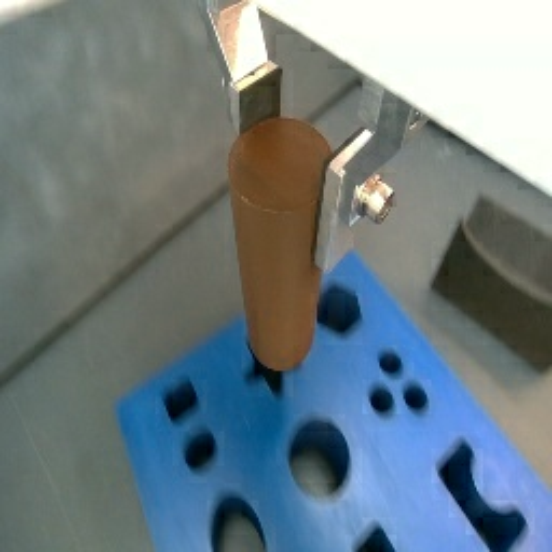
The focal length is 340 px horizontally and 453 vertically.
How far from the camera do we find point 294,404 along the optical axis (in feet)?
0.821

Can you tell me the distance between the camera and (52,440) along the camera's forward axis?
0.931 feet

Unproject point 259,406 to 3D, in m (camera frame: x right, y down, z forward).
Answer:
(-0.007, 0.071, 0.249)

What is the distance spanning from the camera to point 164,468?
8.95 inches

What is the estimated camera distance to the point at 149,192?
1.253ft

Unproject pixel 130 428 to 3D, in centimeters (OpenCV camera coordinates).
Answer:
(-10.0, 8.0, 24.0)

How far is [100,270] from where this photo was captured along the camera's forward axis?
0.354m

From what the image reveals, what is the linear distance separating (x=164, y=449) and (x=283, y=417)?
8.5cm

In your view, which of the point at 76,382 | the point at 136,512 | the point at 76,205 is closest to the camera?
the point at 136,512

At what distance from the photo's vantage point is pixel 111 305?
0.353m

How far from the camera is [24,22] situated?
12.39 inches

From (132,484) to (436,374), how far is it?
0.250 m

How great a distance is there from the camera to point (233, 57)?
13.1 centimetres

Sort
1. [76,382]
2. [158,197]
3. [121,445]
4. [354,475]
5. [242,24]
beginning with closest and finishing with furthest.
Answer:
[242,24] < [354,475] < [121,445] < [76,382] < [158,197]

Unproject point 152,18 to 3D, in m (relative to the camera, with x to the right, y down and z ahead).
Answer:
(-0.134, -0.223, 0.382)

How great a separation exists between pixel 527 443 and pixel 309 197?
11.62 inches

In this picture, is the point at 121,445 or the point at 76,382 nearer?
the point at 121,445

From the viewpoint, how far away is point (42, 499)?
0.262 m

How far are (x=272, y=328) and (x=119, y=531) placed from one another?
0.608 ft

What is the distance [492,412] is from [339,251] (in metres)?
0.262

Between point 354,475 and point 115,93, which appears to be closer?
point 354,475

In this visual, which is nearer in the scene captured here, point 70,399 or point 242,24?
point 242,24

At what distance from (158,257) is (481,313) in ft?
1.139
